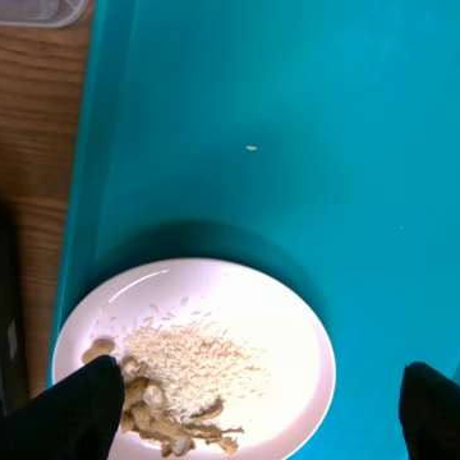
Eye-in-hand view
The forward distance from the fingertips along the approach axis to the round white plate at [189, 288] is 6 in.
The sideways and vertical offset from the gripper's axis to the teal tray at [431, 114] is 4 in right and 1 in up.
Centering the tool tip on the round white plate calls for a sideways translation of 2 in left.
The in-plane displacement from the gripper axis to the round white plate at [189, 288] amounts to 2 in left and 3 in down.
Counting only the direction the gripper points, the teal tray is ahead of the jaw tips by 7 in.
